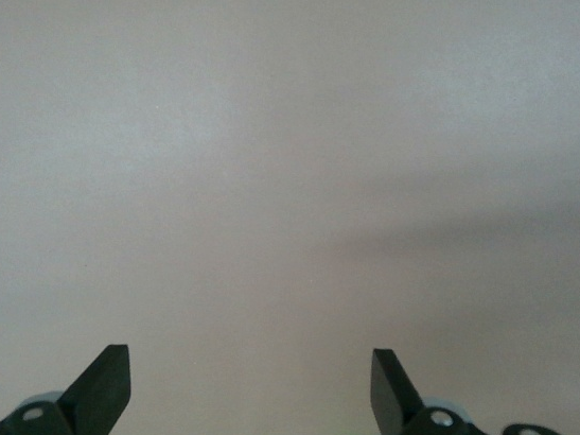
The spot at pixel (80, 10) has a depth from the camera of 56.6 cm.
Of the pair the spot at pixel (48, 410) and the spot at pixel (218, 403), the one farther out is the spot at pixel (218, 403).
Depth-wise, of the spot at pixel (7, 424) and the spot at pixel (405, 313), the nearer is the spot at pixel (7, 424).
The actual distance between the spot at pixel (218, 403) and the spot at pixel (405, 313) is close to 33.2 cm.
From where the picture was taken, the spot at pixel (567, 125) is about 59.5 cm away.
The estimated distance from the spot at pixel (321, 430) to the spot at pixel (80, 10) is 73.7 cm.
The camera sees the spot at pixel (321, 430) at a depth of 67.0 cm.
